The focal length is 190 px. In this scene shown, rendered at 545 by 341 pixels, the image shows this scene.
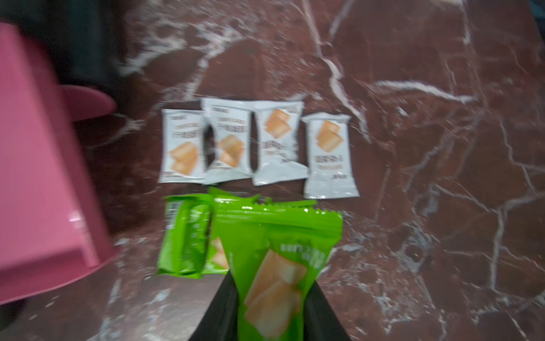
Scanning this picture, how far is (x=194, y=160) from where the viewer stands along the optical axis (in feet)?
0.627

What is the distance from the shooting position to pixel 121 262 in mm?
189

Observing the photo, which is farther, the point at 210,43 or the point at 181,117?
the point at 210,43

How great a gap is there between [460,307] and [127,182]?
1.205 feet

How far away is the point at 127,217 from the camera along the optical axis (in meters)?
0.196

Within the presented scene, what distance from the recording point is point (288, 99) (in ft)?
0.759

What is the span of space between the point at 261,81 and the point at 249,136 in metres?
0.072

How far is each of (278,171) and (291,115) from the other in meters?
0.058

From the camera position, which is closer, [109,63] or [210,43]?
[109,63]

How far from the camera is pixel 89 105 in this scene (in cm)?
18.6

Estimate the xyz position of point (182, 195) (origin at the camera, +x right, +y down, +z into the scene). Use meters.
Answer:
(-0.084, 0.025, 0.188)

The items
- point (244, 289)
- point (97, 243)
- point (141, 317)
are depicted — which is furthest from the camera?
point (141, 317)

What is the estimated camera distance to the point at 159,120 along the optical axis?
218 millimetres

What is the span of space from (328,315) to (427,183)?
22.7 centimetres

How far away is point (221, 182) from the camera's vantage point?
19.8 centimetres

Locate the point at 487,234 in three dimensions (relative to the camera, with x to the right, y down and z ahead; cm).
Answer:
(24.4, 6.9, 21.2)

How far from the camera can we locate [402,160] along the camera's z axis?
22.3 cm
